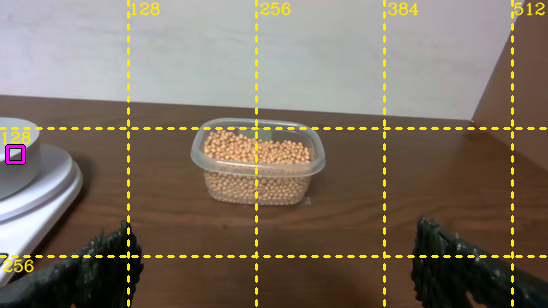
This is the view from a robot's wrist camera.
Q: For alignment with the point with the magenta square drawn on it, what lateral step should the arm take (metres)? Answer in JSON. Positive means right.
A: {"right_m": -0.24}
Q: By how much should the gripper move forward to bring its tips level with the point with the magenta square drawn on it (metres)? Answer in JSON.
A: {"answer_m": 0.16}
